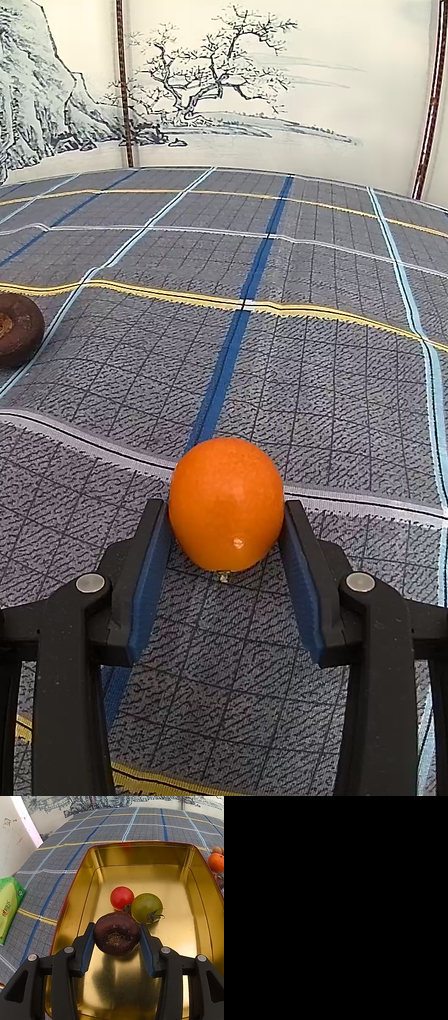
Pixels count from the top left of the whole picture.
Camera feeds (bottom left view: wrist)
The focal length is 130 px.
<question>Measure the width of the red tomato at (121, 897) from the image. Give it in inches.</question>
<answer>Somewhere near 1.2 inches.</answer>
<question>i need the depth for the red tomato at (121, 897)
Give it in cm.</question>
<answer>It's about 15.2 centimeters away.</answer>
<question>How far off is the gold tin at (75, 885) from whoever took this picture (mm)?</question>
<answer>153 millimeters from the camera.</answer>
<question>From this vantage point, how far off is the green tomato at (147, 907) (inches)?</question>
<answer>I'd say 5.2 inches.</answer>
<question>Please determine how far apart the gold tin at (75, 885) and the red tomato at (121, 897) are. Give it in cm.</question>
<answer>Around 6.0 centimeters.</answer>
